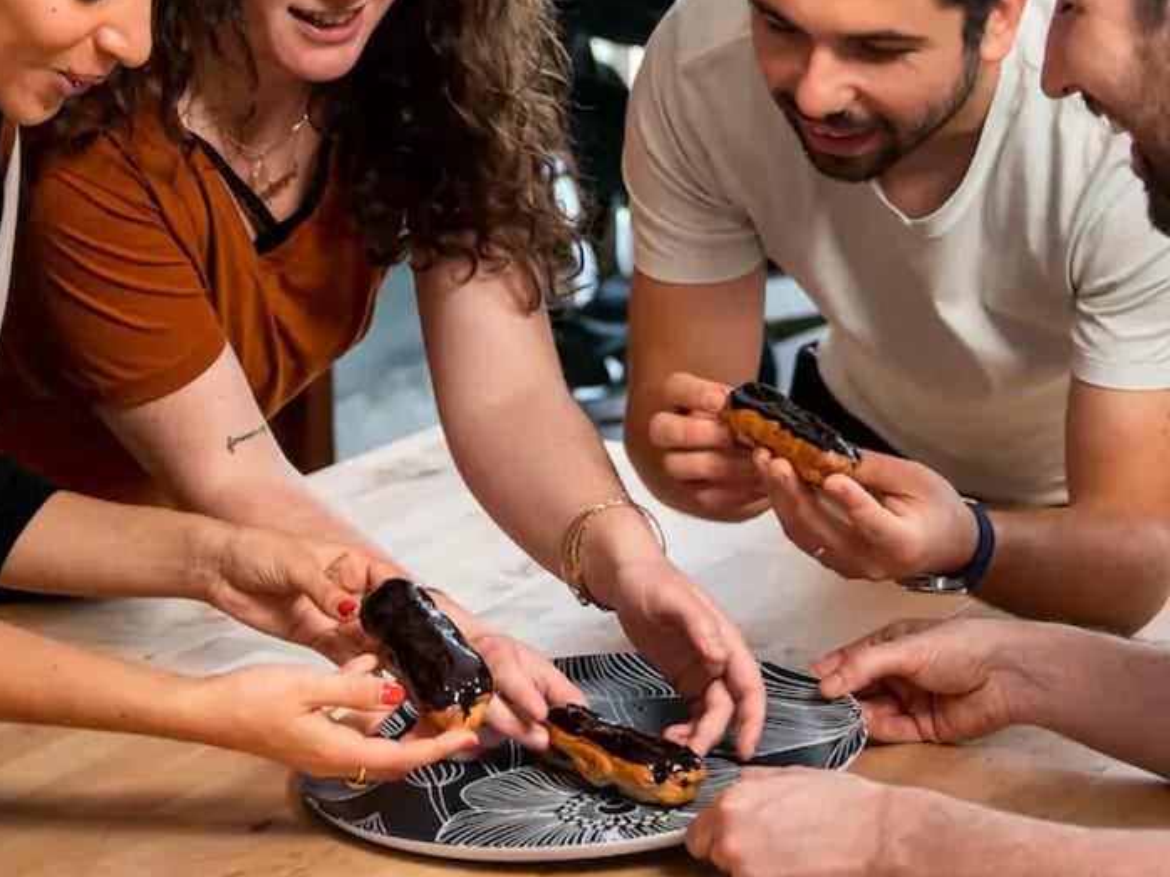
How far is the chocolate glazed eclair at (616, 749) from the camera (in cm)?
166.6
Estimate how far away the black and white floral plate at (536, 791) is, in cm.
168.4
